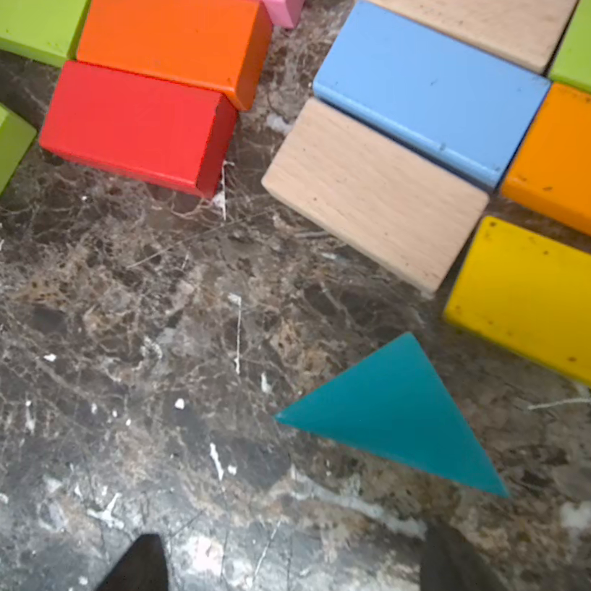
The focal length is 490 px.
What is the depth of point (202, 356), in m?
0.16
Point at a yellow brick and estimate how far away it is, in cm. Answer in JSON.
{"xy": [583, 312], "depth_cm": 12.4}
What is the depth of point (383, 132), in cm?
14.4
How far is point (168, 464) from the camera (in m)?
0.16
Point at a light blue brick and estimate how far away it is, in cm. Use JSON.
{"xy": [431, 88], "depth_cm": 13.8}
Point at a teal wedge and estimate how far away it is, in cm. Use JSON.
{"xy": [395, 421], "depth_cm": 11.5}
